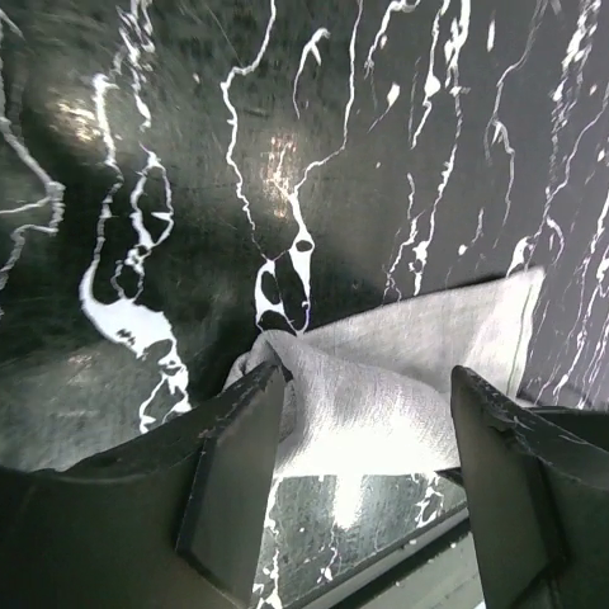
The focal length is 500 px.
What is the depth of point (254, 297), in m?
0.18
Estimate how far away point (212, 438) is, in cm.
8.6
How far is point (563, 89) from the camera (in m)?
0.26
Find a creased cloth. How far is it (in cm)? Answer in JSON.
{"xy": [367, 396], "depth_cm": 19.3}
